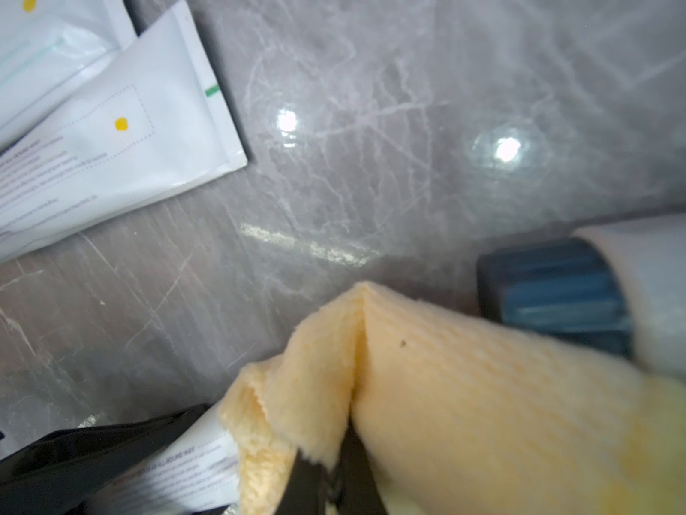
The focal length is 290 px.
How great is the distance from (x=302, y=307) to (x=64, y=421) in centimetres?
19.7

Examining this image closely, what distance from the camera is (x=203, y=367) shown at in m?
0.126

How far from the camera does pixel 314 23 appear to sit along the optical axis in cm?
8.0

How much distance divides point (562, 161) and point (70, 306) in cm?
21.7

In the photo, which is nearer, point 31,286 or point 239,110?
point 239,110

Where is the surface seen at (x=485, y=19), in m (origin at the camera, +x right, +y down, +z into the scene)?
(0.034, -0.053, 0.069)

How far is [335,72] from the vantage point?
8.2cm

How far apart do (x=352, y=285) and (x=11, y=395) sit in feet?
0.878

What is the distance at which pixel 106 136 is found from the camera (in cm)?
9.8

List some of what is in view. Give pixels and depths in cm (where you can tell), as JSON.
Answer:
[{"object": "dark blue cap", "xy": [552, 290]}, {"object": "tube", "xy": [178, 468], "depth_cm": 11.4}]

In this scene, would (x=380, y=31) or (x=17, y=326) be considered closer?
(x=380, y=31)

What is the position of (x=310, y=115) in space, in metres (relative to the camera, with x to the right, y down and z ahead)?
(-0.010, -0.040, 0.087)

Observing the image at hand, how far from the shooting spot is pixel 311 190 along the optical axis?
9.2cm

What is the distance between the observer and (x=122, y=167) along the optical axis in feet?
0.327

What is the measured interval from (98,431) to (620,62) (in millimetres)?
191

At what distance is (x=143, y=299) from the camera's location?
129mm

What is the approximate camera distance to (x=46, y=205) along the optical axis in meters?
0.106

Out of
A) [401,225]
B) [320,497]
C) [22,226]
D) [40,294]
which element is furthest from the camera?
[40,294]
